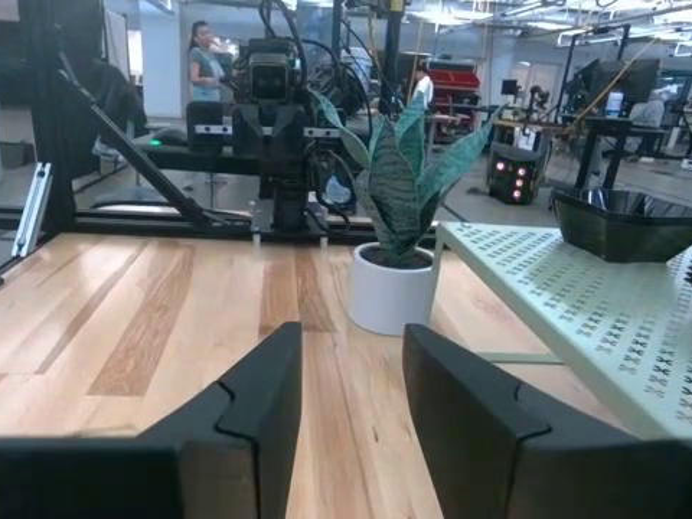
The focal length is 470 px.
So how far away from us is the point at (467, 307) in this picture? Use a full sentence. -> Looking through the camera, the point at (467, 307) is about 59.0cm away.
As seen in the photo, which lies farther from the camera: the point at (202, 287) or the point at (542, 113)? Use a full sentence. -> Of the point at (202, 287) and the point at (542, 113), the more remote from the camera is the point at (542, 113).
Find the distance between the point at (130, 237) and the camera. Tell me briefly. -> The camera depth at the point at (130, 237) is 71.0cm.
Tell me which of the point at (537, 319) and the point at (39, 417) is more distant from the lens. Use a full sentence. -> Depth comparison of the point at (537, 319) and the point at (39, 417): the farther is the point at (39, 417).
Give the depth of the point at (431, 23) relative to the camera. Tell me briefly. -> The point at (431, 23) appears at a camera distance of 400.8cm.
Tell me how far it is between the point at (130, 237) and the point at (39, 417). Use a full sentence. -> The point at (130, 237) and the point at (39, 417) sit about 42.9cm from each other.
